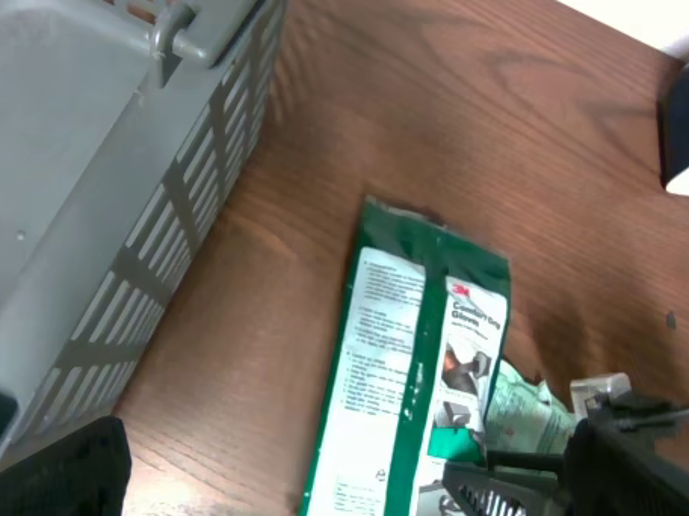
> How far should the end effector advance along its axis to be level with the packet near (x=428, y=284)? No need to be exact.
10 in ahead.
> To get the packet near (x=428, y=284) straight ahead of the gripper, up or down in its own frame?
Shift down.
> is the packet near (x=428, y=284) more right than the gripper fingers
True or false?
True.
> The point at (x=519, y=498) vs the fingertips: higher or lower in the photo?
In the photo, the point at (x=519, y=498) appears lower than the fingertips.
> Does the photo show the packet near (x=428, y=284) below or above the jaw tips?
The packet near (x=428, y=284) appears above the jaw tips in the photo.
